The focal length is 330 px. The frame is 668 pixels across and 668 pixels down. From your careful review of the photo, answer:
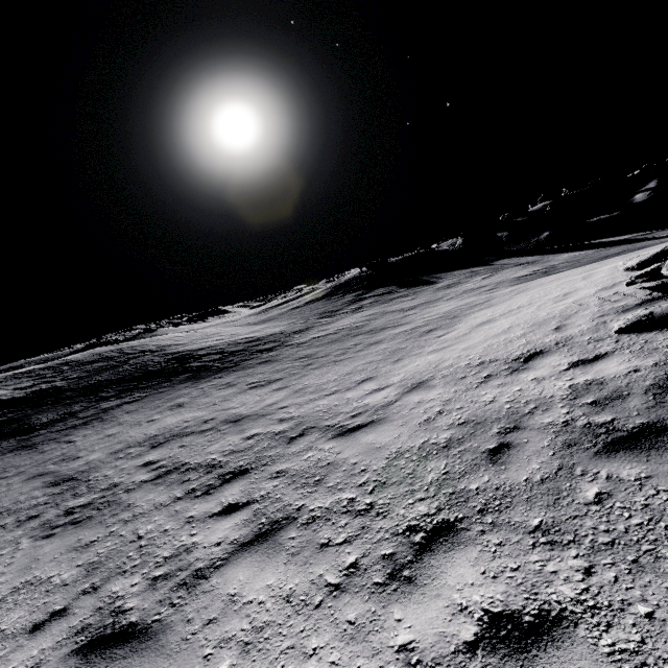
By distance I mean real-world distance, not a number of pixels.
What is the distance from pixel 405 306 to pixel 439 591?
17.3 meters

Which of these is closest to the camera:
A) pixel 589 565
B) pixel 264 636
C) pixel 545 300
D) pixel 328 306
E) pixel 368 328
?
pixel 589 565

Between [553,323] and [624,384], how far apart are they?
11.1 feet

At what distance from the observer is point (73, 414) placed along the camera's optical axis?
14727 millimetres

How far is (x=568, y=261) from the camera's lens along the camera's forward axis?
56.2 ft

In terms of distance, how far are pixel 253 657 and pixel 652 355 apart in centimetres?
570

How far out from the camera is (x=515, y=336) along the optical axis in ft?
24.5

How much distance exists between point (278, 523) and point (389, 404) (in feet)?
10.5

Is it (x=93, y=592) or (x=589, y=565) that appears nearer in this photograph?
(x=589, y=565)

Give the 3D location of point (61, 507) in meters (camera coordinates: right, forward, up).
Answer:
(-5.82, 7.12, -3.71)

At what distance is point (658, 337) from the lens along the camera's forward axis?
4.83 metres

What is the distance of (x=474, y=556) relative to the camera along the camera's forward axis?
2.90 meters

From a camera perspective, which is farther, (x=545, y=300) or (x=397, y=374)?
(x=545, y=300)

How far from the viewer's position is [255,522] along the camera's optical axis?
4.62 meters

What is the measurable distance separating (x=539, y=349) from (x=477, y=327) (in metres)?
3.54

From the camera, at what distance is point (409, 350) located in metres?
10.4

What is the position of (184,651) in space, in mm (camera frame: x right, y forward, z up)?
(-1357, 3025, -2879)

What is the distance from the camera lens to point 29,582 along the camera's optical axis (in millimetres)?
4941

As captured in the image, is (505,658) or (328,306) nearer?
(505,658)

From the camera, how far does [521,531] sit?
297cm

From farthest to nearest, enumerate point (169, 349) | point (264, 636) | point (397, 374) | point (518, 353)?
1. point (169, 349)
2. point (397, 374)
3. point (518, 353)
4. point (264, 636)

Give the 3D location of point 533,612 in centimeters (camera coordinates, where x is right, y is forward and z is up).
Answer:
(139, 232, -193)

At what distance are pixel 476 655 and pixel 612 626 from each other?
859mm
